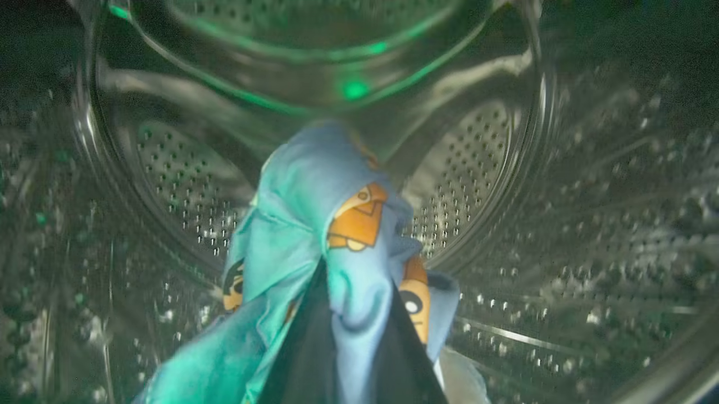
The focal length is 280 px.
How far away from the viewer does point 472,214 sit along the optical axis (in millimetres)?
341

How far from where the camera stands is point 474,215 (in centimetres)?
34.0
